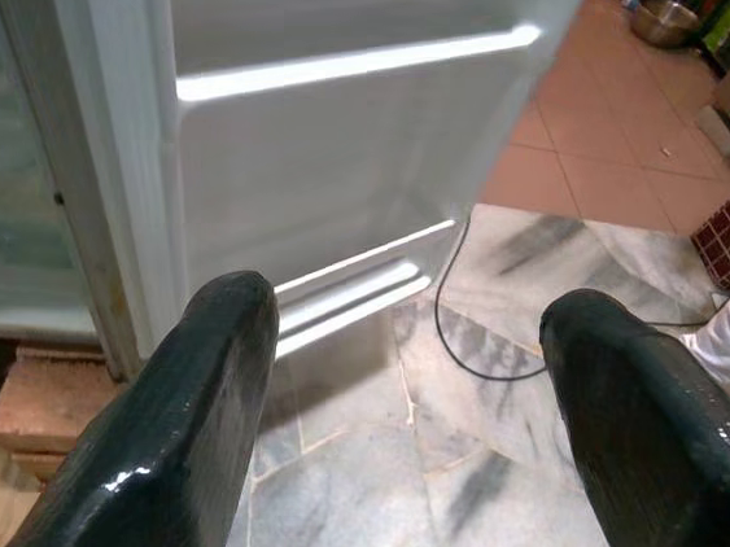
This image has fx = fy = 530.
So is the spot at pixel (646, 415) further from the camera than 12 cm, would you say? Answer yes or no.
no
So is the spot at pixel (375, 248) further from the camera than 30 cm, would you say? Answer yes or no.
yes
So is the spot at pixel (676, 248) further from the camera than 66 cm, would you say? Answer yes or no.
yes
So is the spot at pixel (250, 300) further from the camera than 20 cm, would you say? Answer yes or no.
no
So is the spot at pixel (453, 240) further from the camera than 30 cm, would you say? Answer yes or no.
yes
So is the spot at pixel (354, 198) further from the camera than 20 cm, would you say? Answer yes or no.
yes
